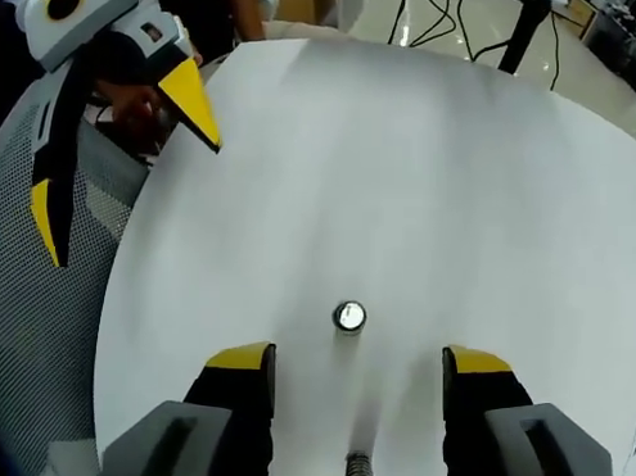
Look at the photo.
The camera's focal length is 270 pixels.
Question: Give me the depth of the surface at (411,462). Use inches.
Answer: roughly 5.0 inches

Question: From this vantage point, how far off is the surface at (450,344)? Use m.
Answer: roughly 0.155 meters

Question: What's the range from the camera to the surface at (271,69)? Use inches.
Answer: roughly 10.9 inches

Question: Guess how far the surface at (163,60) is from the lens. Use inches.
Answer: roughly 3.9 inches

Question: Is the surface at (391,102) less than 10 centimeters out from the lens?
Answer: no

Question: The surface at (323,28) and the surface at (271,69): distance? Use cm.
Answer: roughly 52.3 centimeters

